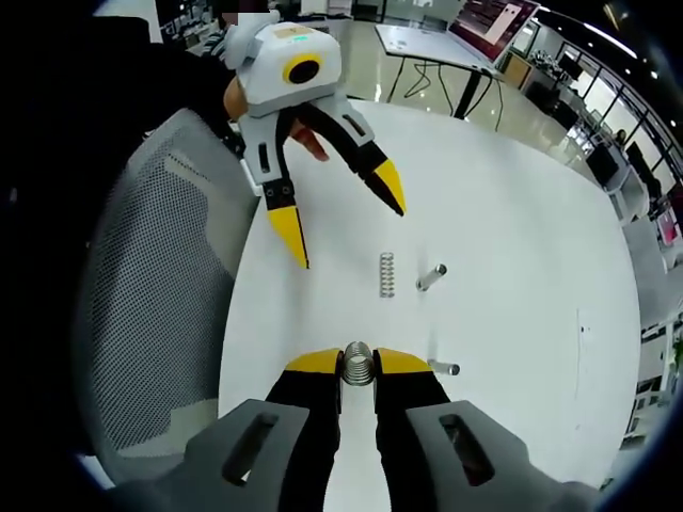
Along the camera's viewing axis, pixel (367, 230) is 288 millimetres out.
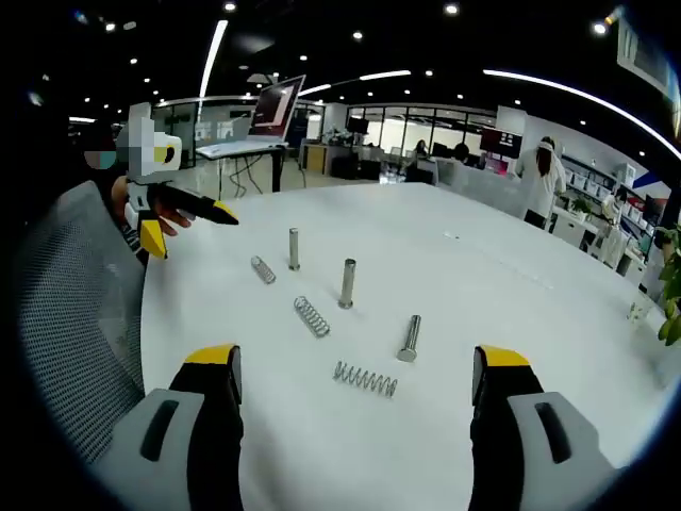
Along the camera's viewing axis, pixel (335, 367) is 178 millimetres out.
